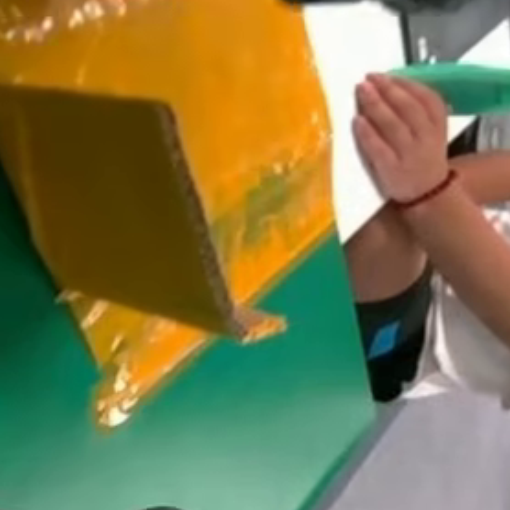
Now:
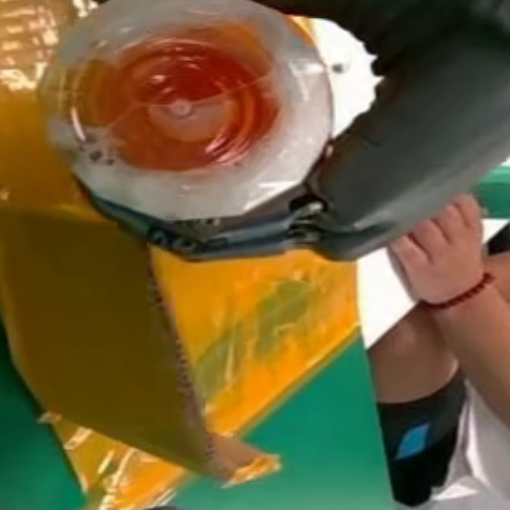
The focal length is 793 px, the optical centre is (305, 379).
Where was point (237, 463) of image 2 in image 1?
[250, 323]
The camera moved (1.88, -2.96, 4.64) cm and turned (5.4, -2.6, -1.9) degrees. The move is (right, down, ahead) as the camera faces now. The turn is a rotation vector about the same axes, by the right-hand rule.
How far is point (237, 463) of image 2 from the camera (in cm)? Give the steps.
Match in image 1: (250, 323)
Lens distortion: small
With the camera's turn undone = (250, 323) rotated by (-5.4, 2.6, 1.9) degrees = (287, 397)
Shift in y = 397 - 463 = -66 px
Pixels from centre = 397 - 379 = 18 px
Depth = (focal length × move down - pixels from centre × move ahead) / shift = (793 × (-2.96) - 18 × 4.64) / (-66) = (-2347.28 - 83.52) / (-66) = -2430.8 / (-66) = 36.8 cm
